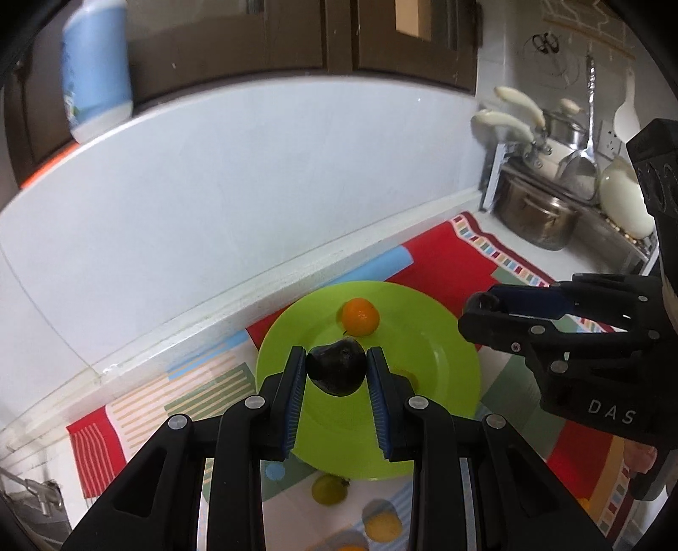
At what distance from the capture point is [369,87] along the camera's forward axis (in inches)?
8.18

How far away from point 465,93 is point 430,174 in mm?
270

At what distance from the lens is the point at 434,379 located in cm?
23.2

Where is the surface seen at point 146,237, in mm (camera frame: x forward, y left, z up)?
(168, 153, 41)

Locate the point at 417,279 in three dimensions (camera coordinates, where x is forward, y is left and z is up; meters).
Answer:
(0.338, -0.110, 0.011)

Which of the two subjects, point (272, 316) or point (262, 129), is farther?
point (272, 316)

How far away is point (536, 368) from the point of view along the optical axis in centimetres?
7.8

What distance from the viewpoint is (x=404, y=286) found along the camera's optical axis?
0.305m

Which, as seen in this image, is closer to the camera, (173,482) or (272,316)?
(173,482)

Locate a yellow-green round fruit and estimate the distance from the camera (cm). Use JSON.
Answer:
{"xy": [329, 488], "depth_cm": 15.2}

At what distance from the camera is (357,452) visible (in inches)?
7.08

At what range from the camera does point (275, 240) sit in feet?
0.840

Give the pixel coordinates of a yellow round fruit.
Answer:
(382, 526)

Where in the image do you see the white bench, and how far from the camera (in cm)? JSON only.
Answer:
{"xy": [529, 249], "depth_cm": 40.3}

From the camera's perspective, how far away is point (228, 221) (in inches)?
8.35

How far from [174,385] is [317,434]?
0.158 metres

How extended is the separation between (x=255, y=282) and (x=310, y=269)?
65 millimetres

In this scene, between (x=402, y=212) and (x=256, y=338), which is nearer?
(x=256, y=338)

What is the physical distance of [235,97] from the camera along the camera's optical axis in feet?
0.490

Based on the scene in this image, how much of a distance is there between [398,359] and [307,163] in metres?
0.213
